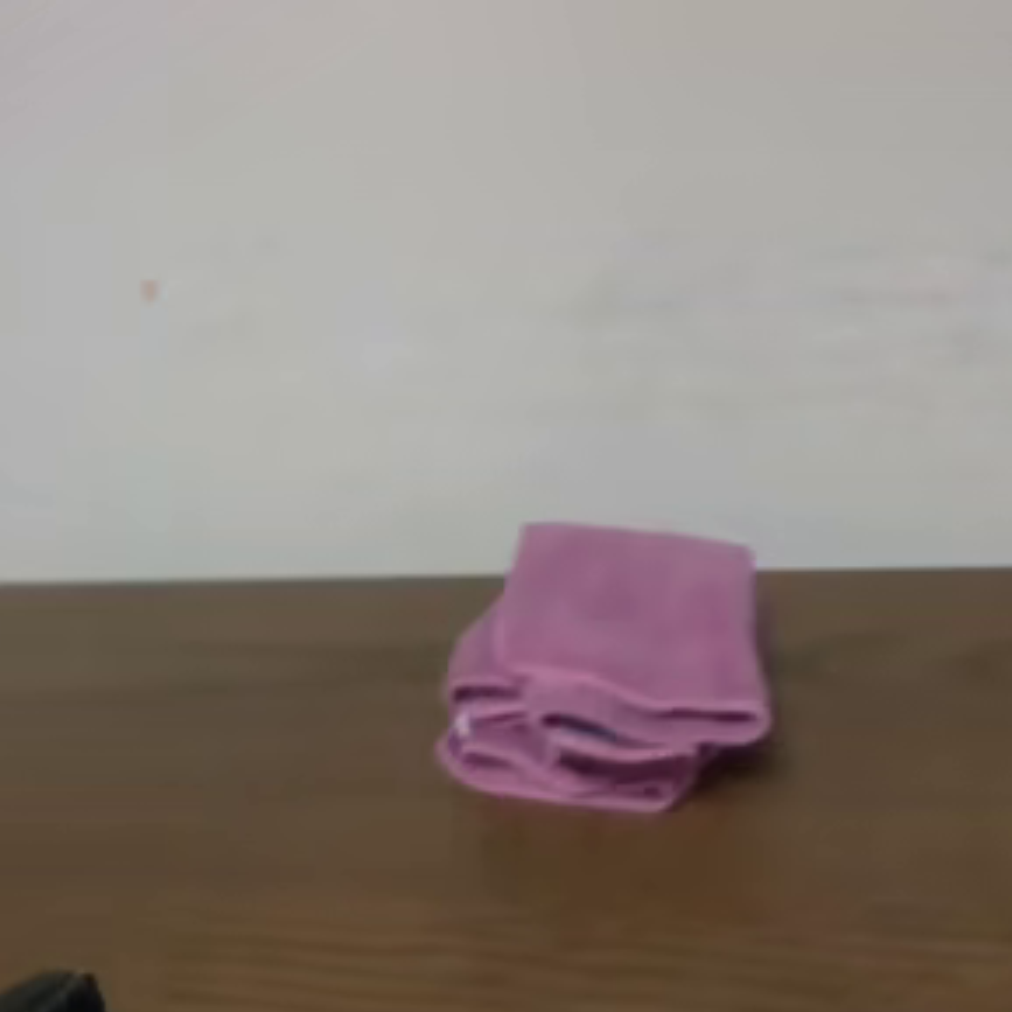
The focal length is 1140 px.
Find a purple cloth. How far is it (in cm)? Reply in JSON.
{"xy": [604, 677], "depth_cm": 44.4}
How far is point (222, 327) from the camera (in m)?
0.68
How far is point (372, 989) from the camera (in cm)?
40.1
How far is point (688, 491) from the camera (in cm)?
67.0
